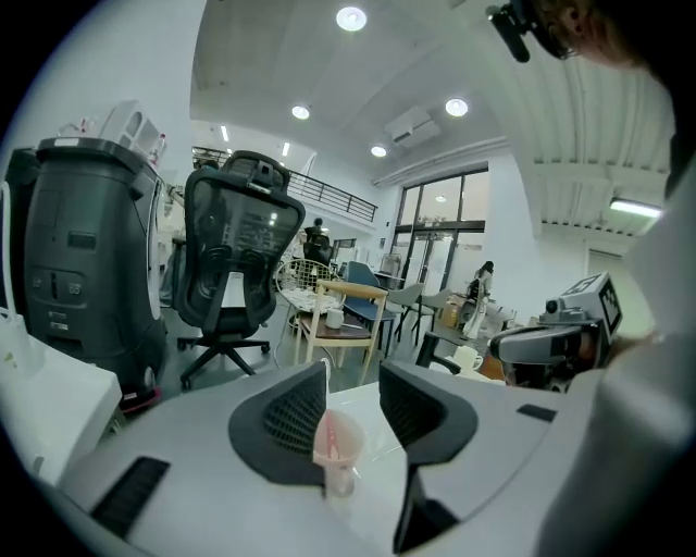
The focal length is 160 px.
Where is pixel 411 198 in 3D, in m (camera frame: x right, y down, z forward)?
(2.377, -3.201, 5.767)

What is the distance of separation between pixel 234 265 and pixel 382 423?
73.0 centimetres

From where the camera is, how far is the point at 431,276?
4.793 m

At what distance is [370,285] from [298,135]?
632.4 cm

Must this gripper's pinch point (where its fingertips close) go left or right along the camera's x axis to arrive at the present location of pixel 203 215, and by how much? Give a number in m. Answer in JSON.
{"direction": "left", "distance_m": 0.562}

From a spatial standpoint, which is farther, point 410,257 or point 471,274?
point 410,257

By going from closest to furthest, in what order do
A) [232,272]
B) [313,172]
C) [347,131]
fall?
[232,272] → [347,131] → [313,172]

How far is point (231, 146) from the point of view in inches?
157.91

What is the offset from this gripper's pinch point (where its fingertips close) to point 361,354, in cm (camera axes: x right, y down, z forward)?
(9.8, 63.3, 134.8)

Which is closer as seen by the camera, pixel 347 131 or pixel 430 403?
pixel 430 403

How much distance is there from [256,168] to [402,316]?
196.5 cm

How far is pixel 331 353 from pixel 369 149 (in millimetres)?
6869

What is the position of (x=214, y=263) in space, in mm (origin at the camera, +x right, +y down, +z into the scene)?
(-569, -72, 574)

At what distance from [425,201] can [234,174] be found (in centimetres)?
618.1

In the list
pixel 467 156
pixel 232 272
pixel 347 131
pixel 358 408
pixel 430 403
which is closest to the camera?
pixel 430 403

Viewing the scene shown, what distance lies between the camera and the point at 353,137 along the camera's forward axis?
477.0 centimetres

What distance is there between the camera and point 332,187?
19.011ft

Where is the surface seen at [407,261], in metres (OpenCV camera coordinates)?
(2.007, -0.680, 5.589)

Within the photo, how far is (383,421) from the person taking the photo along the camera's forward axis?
0.944ft

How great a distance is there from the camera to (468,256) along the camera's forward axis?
3852mm

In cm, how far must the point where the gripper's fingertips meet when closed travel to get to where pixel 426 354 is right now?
37.5

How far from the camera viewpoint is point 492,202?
303.0cm

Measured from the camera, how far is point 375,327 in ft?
2.859

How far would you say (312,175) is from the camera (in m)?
5.525

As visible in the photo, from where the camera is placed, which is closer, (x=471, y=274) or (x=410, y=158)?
(x=471, y=274)

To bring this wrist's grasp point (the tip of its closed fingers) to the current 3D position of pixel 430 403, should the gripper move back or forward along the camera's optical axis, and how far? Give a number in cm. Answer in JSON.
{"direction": "back", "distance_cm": 5.6}

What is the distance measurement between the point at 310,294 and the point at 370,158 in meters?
6.631
